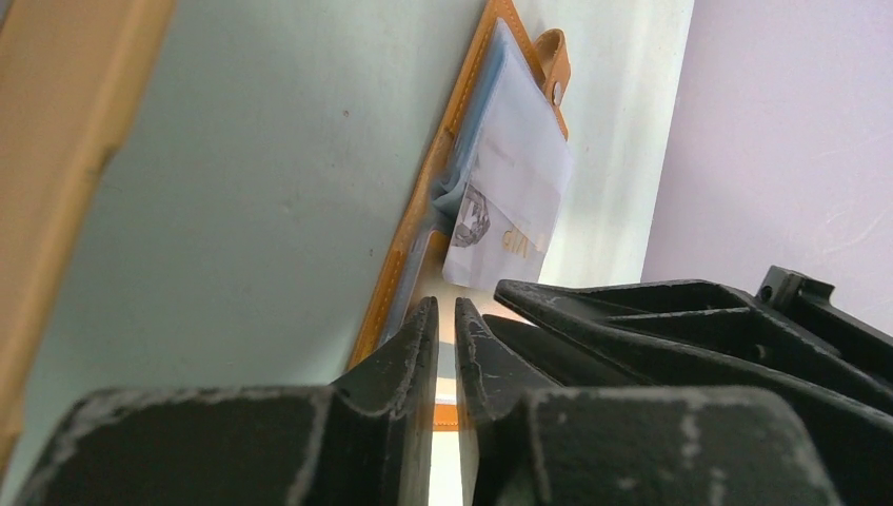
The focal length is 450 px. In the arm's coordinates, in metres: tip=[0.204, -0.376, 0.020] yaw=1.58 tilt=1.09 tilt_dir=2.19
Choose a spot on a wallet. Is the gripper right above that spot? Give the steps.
Wallet: at (411, 278)
Spot straight below the gripper: (444, 308)
Error right in the picture ≈ 0.000 m
Error up in the picture ≈ 0.007 m
Picture right, in the arm's axes = (cos(yaw), sin(yaw)) = (cos(1.58), sin(1.58)) = (-0.009, 1.000)
Picture up, in the arm's axes = (-sin(yaw), cos(yaw)) = (-1.000, -0.009)
Move = error right × picture right + error up × picture up = 0.000 × (-0.009, 1.000) + 0.007 × (-1.000, -0.009) = (-0.007, 0.000) m
Target = tip + move = (0.204, -0.376) + (-0.007, 0.000) = (0.197, -0.376) m
Length of the move = √((-0.007)² + 0.000²) = 0.007 m
Lined up (within 0.02 m)? 0.007 < 0.02, so yes
